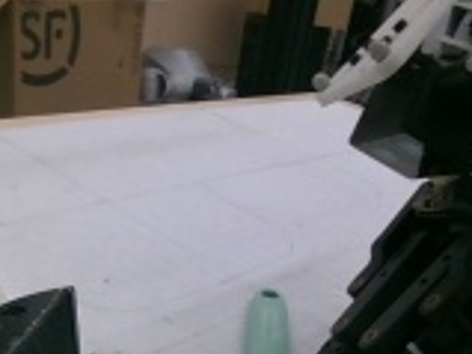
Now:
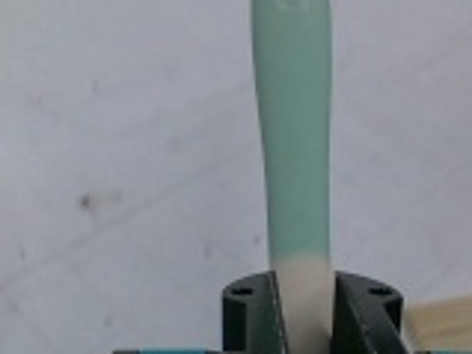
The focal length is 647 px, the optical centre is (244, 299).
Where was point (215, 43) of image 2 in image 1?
[203, 252]
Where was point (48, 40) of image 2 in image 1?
[73, 250]
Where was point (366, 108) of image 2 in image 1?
[324, 296]
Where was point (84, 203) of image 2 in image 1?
out of view
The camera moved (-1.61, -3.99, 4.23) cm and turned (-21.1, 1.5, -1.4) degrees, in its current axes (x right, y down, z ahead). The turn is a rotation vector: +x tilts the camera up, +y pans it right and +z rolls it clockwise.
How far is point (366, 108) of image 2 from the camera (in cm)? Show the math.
In image 1: (324, 296)
Lens distortion: small
Corrected for the turn = (324, 296) rotated by (21.1, -1.5, 1.4) degrees = (315, 48)
Parallax in y = 48 − 108 = -60 px
Pixels from centre = 48 − 299 = -251 px
Depth = (focal length × move down − pixels from centre × move ahead) ÷ parallax = (647 × (-3.99) − (-251) × 4.23) ÷ (-60) = (-2581.53 − (-1061.73)) ÷ (-60) = -1519.8 ÷ (-60) = 25.3 cm
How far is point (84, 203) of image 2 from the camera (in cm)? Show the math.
In image 1: out of view, so can't triangulate
Estimated depth ≈ 19.3 cm
